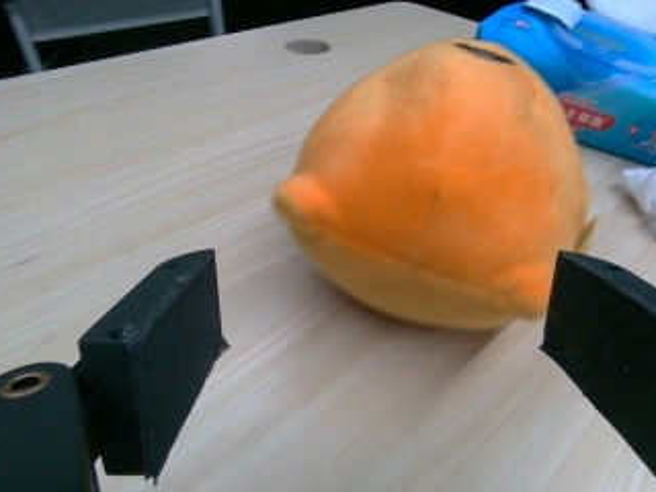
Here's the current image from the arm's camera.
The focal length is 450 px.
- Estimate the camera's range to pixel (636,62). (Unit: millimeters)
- About 325 millimeters from the camera.
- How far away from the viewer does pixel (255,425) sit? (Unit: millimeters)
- 174 millimeters from the camera.
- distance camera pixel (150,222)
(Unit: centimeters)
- It's about 26 centimeters away.
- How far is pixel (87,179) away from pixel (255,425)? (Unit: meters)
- Looks like 0.21 meters.
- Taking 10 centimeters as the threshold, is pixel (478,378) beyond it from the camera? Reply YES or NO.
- YES
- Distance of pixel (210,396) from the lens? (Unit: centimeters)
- Looks like 18 centimeters.
